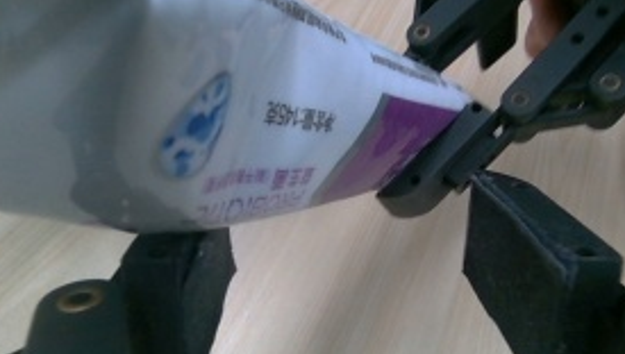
Operator: Note to self: check how much farther pixel 489,3 is from the camera than pixel 617,110. I need it in inches. Leave out the unit.
Robot: 1
Operator: What's the depth of pixel 237,293 in this frame in inches? Leave out the unit.
Robot: 8
Operator: i need the depth for pixel 342,5
I need it in inches. Leave out the unit.
Robot: 14
Operator: Could you estimate how far pixel 271,289 is from the camera in inches? Leave out the unit.
Robot: 9
Operator: Say the depth of pixel 398,148. I need it in inches. Leave out the unit.
Robot: 5
Operator: From this vantage point, how far off is pixel 564,55 in inches? Leave out the unit.
Robot: 6
